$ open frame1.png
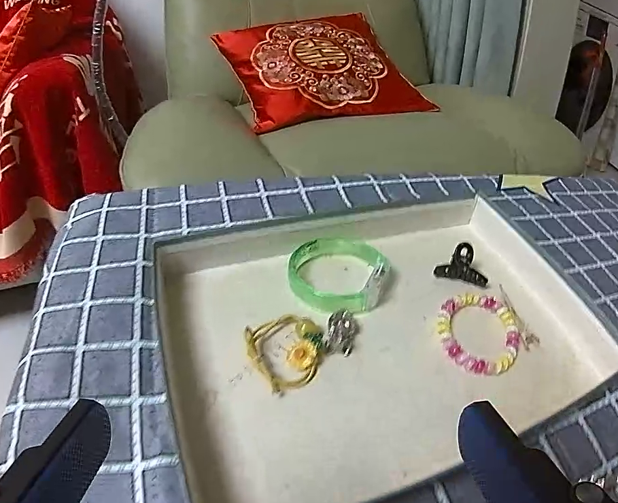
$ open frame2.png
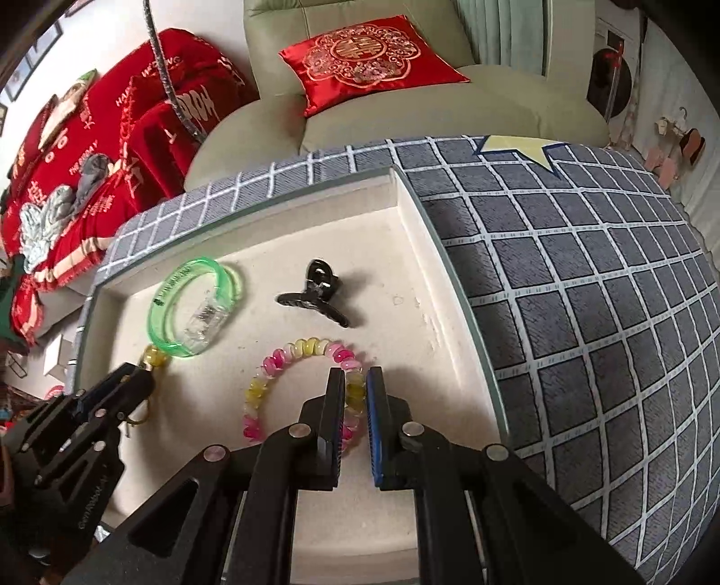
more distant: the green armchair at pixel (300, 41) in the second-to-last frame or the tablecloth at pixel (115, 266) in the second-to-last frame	green armchair
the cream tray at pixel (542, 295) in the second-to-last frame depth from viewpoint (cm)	30
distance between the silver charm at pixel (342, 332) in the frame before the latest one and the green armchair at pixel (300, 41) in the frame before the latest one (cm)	83
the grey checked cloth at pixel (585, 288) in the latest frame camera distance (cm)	13
